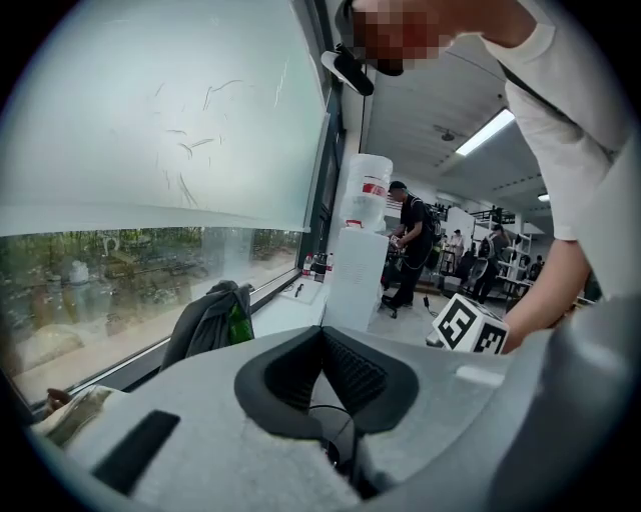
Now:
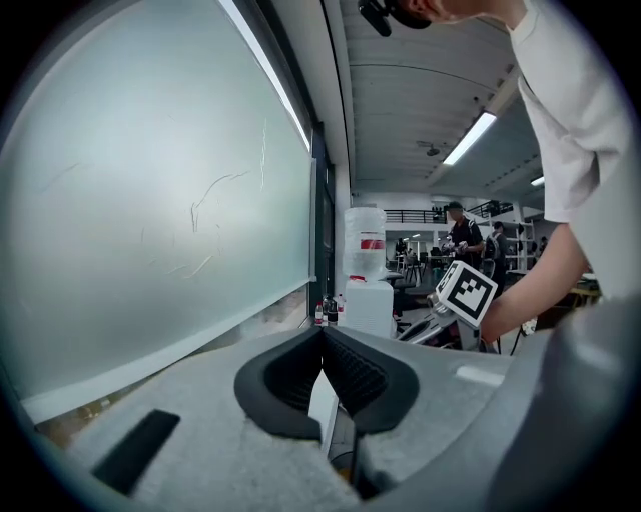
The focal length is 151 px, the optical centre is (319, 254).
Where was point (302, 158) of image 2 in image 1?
[316, 110]
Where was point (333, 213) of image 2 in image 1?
[337, 177]
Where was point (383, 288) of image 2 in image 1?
[378, 237]
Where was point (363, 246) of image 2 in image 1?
[365, 189]
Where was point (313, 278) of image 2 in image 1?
[307, 229]
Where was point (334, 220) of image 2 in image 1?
[336, 185]
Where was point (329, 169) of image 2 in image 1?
[340, 132]
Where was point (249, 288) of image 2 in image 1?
[240, 196]
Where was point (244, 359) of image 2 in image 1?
on the gripper
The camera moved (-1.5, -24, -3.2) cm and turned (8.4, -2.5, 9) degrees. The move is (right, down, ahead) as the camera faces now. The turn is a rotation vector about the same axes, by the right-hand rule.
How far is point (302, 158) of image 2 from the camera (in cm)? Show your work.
In image 1: (316, 110)
Lens distortion: too large to triangulate
Depth by eye ~ 119.3 cm
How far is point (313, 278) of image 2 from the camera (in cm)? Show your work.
In image 1: (307, 229)
Lens distortion: small
With the camera's turn undone = (307, 229) rotated by (-8.4, 2.5, -9) degrees = (312, 253)
Parallax in y = 253 - 278 = -25 px
Pixels from centre = 253 - 254 = -1 px
Depth = (focal length * move down - pixels from centre * move ahead) / parallax = (151 * (-24) - (-1) * (-3.2)) / (-25) = (-3624 - 3.2) / (-25) = -3627.2 / (-25) = 145.1 cm
